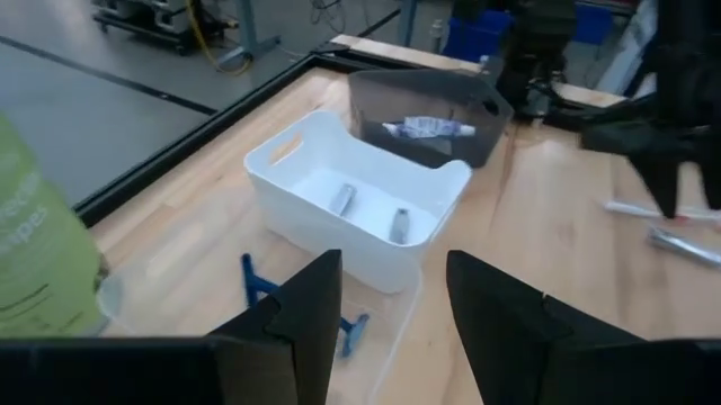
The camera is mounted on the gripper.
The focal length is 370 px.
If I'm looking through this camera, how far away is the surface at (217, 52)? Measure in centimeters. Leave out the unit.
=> 276.0
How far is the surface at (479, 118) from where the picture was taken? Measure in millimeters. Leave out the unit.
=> 536
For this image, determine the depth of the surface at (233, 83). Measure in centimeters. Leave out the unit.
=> 241.0
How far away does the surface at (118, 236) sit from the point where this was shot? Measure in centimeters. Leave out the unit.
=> 37.0
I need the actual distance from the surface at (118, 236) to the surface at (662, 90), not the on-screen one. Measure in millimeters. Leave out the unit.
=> 525
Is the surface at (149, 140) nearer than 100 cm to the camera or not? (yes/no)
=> no
